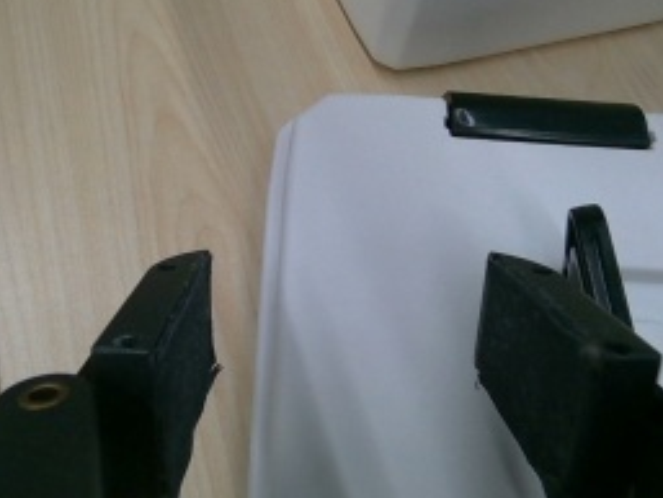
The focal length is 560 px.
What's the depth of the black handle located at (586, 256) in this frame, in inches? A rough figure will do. 5 in
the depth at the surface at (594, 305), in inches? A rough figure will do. 3 in
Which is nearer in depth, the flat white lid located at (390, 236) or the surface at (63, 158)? The flat white lid located at (390, 236)
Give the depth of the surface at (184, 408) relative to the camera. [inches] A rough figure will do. 3 in
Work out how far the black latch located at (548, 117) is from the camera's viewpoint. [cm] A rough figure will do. 19 cm
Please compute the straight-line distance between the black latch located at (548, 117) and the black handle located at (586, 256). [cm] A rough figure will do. 8 cm
